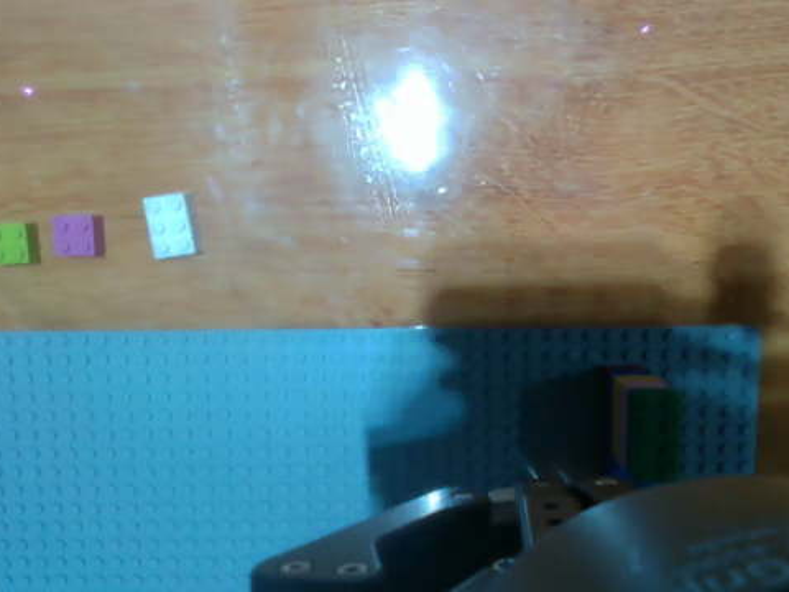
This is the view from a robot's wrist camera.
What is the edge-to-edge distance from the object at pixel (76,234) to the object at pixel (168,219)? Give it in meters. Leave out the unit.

0.020

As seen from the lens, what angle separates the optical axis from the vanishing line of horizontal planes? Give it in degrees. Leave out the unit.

83

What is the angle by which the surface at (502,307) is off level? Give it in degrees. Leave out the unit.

0

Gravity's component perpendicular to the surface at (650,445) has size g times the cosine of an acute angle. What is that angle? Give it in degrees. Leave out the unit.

30

